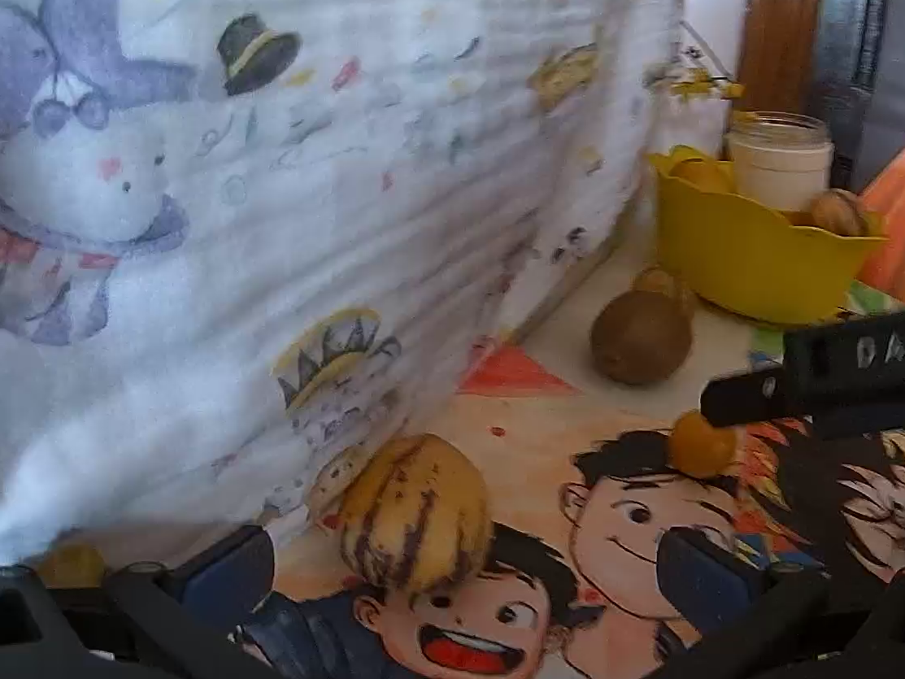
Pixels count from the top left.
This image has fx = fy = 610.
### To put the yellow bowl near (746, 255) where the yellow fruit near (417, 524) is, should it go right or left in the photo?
left

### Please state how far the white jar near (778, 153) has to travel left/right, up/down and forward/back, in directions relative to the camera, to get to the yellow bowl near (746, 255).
2.4 cm to the left, 7.3 cm down and 2.2 cm forward

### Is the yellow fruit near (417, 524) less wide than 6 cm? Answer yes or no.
yes

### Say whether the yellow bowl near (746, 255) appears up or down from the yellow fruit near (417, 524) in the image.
up

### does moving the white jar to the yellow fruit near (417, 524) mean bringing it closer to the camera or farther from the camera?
closer

